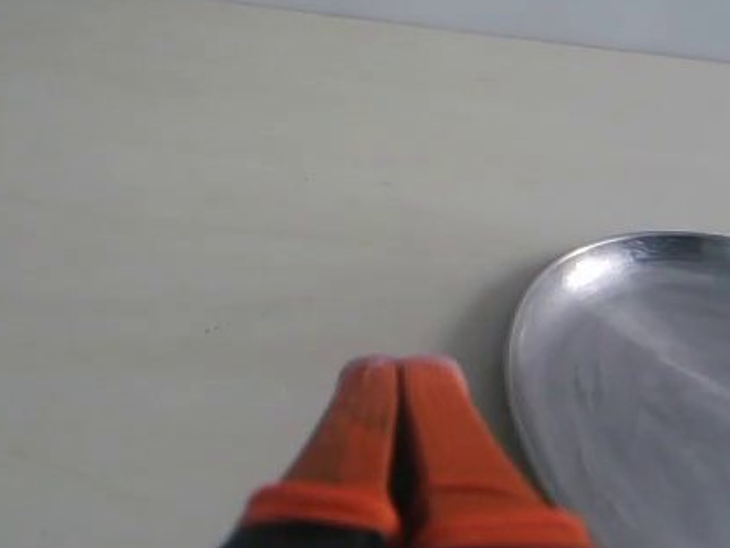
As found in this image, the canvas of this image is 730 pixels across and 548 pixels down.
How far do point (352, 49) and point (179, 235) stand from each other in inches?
9.97

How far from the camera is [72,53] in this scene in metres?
0.550

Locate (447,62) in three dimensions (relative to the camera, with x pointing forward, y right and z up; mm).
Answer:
(620, 60, 155)

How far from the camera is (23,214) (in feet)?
1.381

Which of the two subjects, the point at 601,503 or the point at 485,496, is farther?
the point at 601,503

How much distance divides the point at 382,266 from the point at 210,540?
165 mm

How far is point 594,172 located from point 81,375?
1.066 feet

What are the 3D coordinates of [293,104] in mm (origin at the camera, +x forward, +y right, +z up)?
(540, -46, 107)

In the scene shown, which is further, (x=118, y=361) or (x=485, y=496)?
(x=118, y=361)

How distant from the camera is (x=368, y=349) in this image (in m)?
0.381

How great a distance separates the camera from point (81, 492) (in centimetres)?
31.0

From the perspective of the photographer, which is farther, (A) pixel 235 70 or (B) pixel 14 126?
(A) pixel 235 70

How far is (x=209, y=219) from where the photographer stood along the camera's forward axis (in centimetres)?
43.7

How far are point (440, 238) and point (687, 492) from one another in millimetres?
172

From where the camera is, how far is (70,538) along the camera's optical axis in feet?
0.976

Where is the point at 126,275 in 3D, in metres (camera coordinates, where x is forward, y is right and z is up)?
(0.397, -0.108, 0.000)

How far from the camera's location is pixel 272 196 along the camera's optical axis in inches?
18.12

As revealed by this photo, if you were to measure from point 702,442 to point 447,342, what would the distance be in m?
0.114

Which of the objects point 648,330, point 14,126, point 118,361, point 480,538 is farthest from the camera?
point 14,126

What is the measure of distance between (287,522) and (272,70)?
52.0 cm

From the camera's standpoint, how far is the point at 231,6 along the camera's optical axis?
642 millimetres

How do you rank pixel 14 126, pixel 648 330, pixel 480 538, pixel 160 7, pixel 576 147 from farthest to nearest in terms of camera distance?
pixel 160 7 > pixel 576 147 > pixel 14 126 > pixel 648 330 > pixel 480 538

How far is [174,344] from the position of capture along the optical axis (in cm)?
36.9
